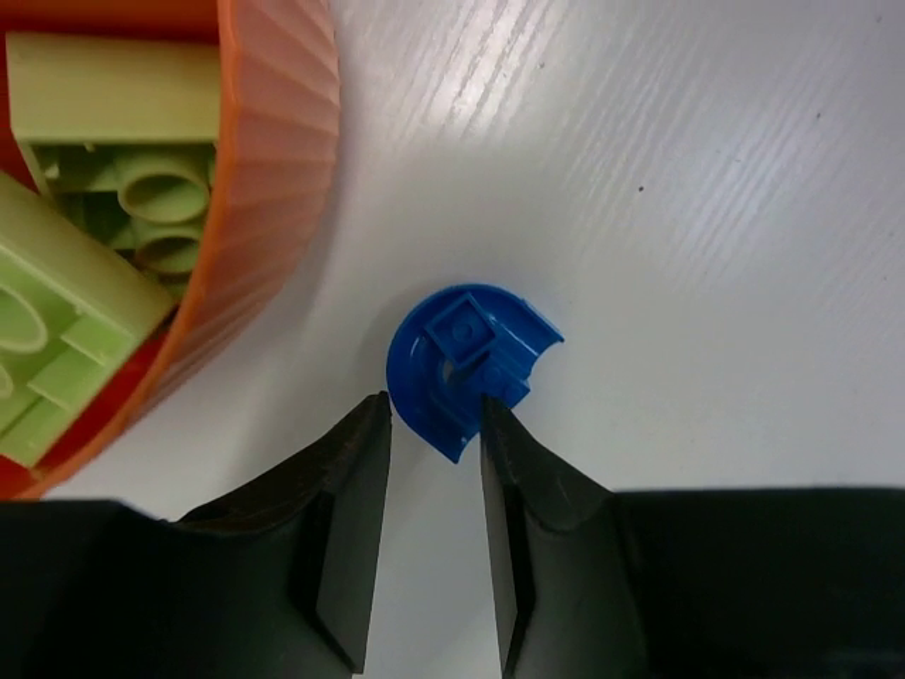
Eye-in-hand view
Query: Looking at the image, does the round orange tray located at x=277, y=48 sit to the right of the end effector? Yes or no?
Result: No
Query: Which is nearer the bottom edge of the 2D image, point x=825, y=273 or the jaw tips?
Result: The jaw tips
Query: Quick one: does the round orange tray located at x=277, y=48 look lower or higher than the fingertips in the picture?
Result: Higher
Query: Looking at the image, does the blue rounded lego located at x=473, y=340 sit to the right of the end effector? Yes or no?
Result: Yes
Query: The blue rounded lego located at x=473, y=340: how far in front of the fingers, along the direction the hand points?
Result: 2.0 cm
